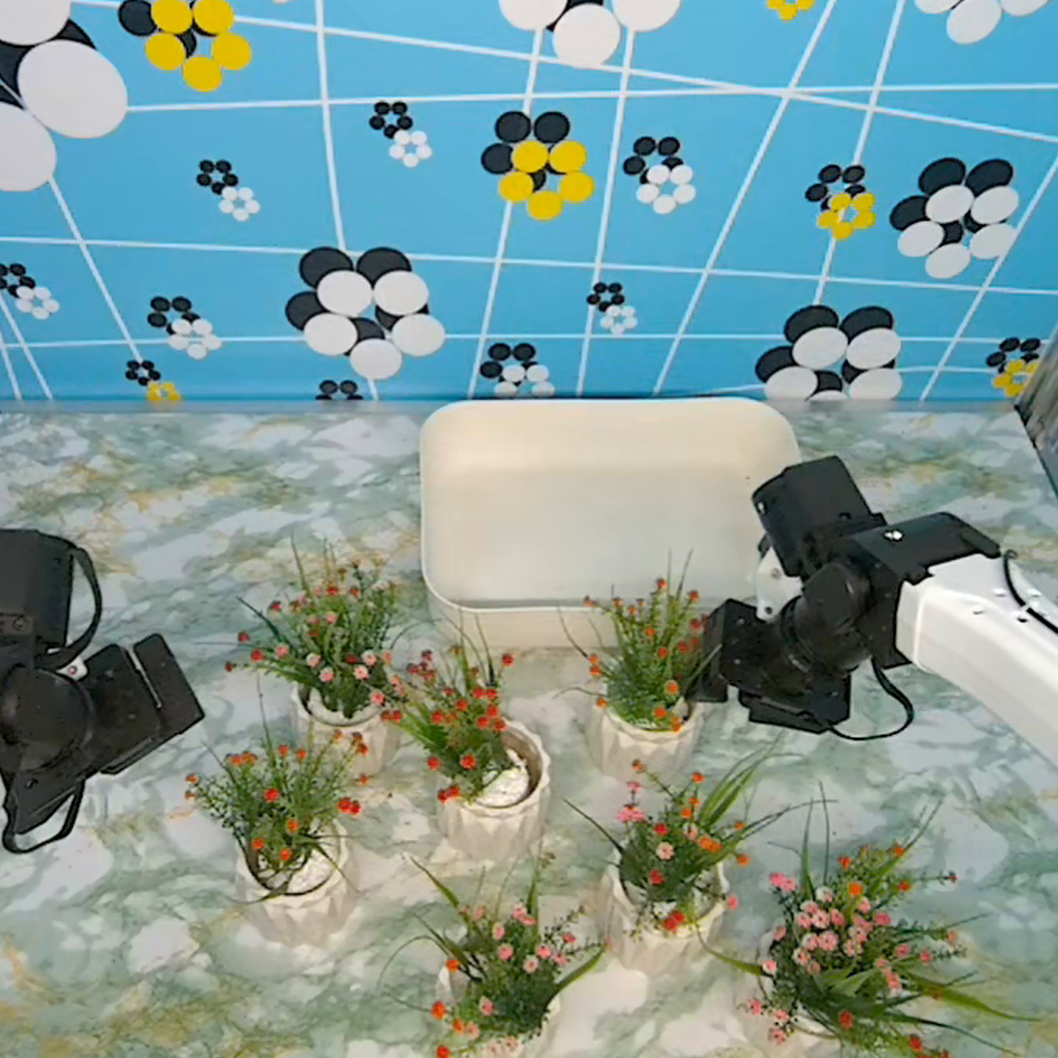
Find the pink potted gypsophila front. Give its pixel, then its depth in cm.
(506, 962), 73.7 cm
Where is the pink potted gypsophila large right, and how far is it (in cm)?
(853, 956), 71.7 cm
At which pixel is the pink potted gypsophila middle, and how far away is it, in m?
(668, 890), 0.788 m
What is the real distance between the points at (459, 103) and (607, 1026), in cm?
75.8
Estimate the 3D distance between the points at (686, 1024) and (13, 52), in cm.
94.0
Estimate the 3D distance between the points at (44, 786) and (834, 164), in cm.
85.4
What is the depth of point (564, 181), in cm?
106.2
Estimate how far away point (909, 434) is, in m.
1.202
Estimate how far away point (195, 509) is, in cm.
114.8
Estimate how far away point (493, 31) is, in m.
0.946
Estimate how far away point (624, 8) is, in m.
0.936
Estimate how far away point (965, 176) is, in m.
1.056
